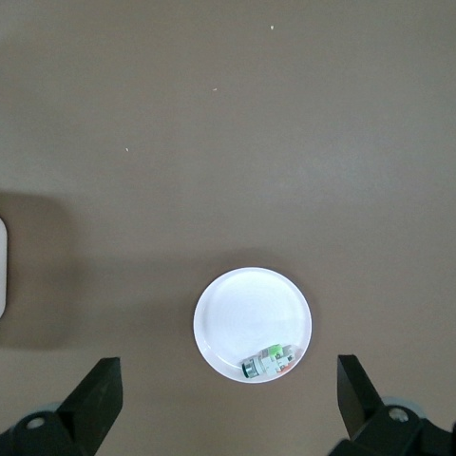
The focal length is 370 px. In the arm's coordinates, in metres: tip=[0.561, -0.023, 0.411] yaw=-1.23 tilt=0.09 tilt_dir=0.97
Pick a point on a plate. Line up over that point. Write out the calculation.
Plate: pixel (250, 311)
Where the gripper would land: (258, 255)
Gap right in the picture ≈ -0.015 m
Gap up in the picture ≈ -0.089 m
Picture right, in the arm's axes = (cos(yaw), sin(yaw)) = (cos(-1.23), sin(-1.23)) = (0.334, -0.942)
Picture up, in the arm's axes = (-sin(yaw), cos(yaw)) = (0.942, 0.334)
Move = gap right × picture right + gap up × picture up = -0.015 × (0.334, -0.942) + (-0.089) × (0.942, 0.334) = (-0.089, -0.016) m
Goal = tip + move = (0.561, -0.023) + (-0.089, -0.016) = (0.472, -0.039) m
Length of the move = √((-0.089)² + (-0.016)²) = 0.090 m
Lined up before moving (within 0.02 m)? 0.090 ≥ 0.02, so no
